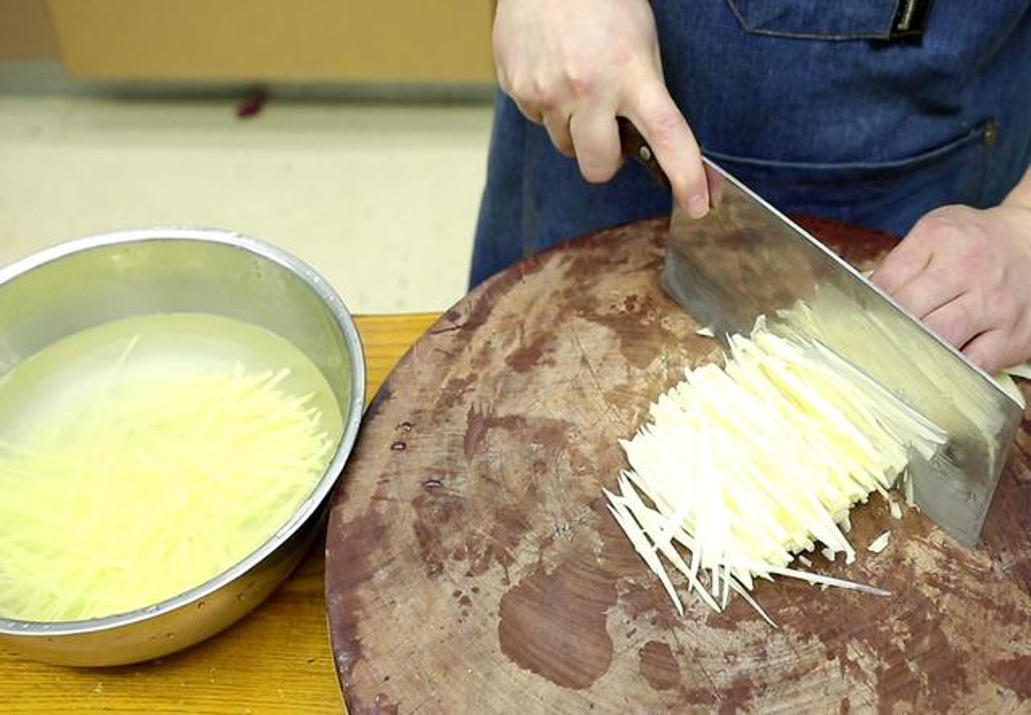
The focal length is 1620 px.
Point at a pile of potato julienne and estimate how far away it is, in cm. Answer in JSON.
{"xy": [770, 459], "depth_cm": 85.2}
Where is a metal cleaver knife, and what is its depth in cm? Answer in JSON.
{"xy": [849, 326], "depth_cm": 85.3}
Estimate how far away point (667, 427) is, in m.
0.869
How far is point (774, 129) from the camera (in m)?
0.978
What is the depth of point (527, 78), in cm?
91.0
